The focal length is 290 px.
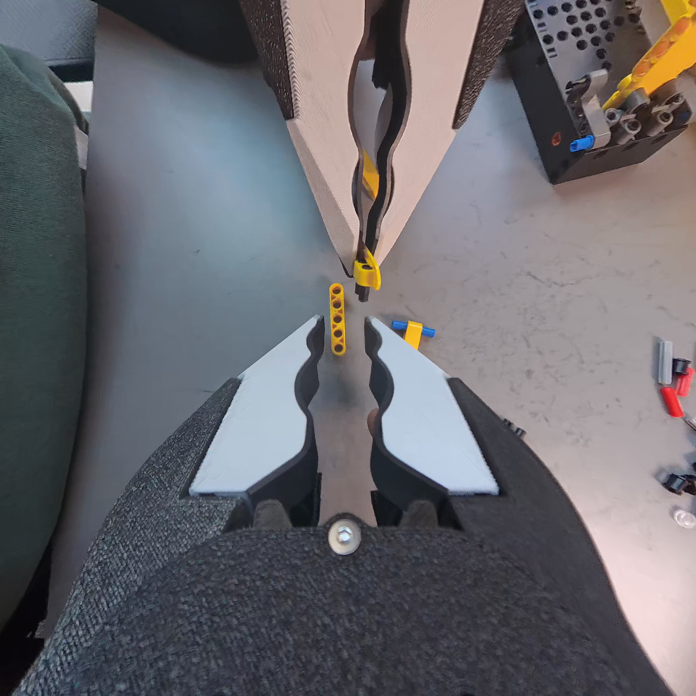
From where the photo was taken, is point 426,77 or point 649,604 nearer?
point 426,77

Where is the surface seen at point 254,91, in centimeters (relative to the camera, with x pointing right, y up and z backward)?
(-5.8, 15.9, -18.1)

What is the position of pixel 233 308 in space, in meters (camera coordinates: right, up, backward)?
(-0.066, 0.023, -0.167)

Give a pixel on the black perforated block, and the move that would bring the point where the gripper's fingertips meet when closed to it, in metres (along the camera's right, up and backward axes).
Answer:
(540,109), offset (0.110, 0.122, -0.014)

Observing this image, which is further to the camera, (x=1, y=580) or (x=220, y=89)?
(x=220, y=89)

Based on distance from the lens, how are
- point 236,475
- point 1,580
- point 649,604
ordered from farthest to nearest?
point 649,604 → point 1,580 → point 236,475

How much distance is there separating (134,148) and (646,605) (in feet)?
1.245

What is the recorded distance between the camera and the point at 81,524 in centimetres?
15.4

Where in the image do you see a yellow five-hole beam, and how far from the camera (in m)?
(337, 319), 0.158 m

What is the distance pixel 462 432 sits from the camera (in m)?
0.076

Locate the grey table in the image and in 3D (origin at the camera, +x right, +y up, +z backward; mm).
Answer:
[527, 286], at (103, 35, -168)

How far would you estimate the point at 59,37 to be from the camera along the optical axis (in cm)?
25.0

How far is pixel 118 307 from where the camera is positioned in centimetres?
16.7

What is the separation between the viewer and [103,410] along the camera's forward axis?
16.1cm

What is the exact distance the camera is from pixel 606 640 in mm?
44

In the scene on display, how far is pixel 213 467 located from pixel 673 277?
249mm

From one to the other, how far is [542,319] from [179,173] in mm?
230

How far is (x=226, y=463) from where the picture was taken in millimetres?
68

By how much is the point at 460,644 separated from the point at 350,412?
122 millimetres

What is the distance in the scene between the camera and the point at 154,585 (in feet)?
0.149
